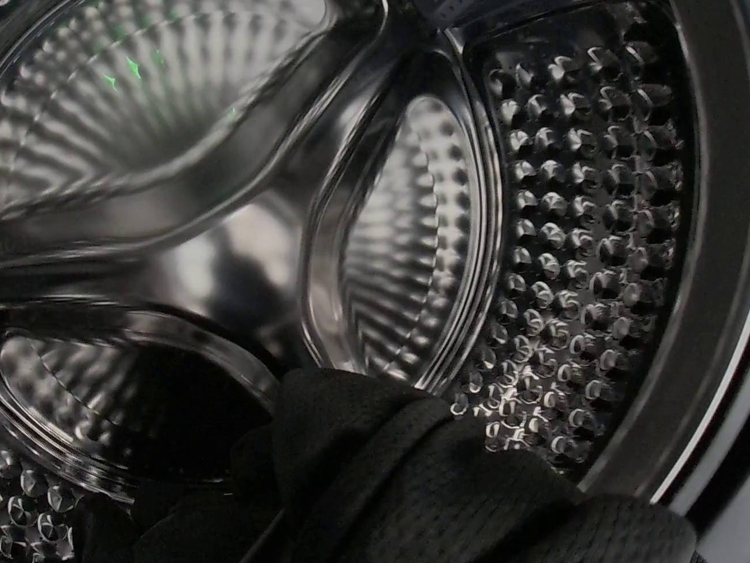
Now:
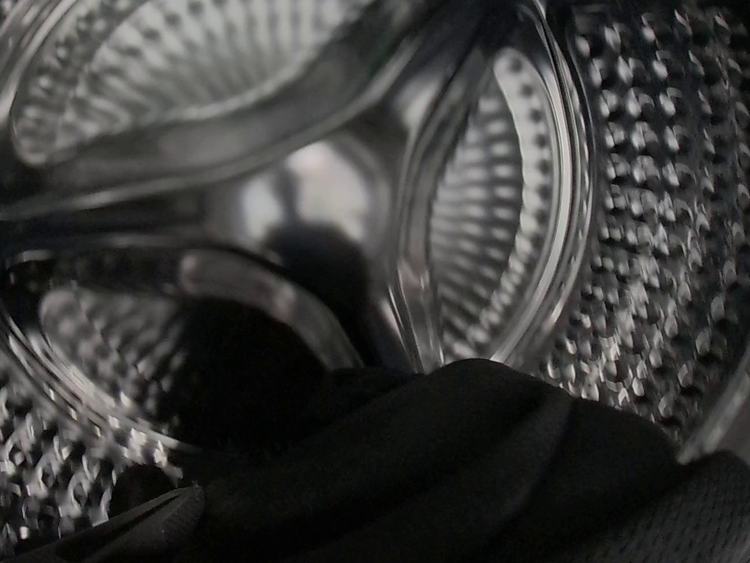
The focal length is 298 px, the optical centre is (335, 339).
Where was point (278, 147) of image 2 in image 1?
[205, 216]
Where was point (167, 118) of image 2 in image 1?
[105, 183]
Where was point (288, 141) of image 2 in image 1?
[215, 209]
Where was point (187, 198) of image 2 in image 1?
[125, 263]
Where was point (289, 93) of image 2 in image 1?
[214, 161]
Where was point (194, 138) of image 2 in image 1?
[129, 206]
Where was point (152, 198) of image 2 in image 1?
[95, 260]
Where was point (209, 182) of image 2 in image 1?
[145, 246]
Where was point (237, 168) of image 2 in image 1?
[169, 234]
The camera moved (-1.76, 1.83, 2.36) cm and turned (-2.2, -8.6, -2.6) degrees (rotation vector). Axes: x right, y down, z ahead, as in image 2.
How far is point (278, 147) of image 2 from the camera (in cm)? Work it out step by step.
In image 1: (205, 216)
Lens distortion: too large to triangulate
Estimated depth ≈ 13.3 cm
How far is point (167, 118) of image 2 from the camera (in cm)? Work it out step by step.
In image 1: (105, 183)
Lens distortion: too large to triangulate
Estimated depth ≈ 12.0 cm
